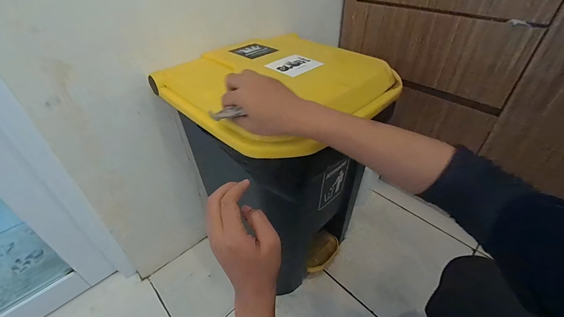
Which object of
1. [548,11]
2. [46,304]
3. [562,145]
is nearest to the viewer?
[548,11]

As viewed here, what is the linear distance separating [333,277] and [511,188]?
62.4 centimetres

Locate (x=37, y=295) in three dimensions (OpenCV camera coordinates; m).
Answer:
(-0.679, 0.380, 0.734)

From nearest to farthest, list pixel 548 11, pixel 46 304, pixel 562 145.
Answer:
pixel 548 11 → pixel 562 145 → pixel 46 304

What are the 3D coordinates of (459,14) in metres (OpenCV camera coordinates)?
(0.443, -0.359, 0.659)

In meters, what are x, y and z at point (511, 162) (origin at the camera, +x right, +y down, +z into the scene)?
(0.713, 0.011, 0.821)

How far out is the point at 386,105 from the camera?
49.0cm

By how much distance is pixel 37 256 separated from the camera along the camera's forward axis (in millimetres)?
904

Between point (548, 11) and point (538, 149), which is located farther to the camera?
point (538, 149)

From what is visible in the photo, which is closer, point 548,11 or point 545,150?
point 548,11

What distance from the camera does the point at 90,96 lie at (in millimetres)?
510

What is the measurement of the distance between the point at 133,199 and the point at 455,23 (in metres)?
0.931

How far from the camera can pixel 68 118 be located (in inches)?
19.44

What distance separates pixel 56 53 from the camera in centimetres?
44.7

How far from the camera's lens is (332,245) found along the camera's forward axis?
2.592ft

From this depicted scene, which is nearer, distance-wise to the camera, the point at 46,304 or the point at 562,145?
the point at 562,145

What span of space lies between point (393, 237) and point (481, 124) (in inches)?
16.63

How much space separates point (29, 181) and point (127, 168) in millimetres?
179

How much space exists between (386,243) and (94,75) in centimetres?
90.2

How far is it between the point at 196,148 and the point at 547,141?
901 mm

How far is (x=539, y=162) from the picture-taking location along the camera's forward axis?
29.83 inches

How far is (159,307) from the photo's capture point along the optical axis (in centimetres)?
73.5

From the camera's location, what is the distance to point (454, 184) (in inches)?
12.12
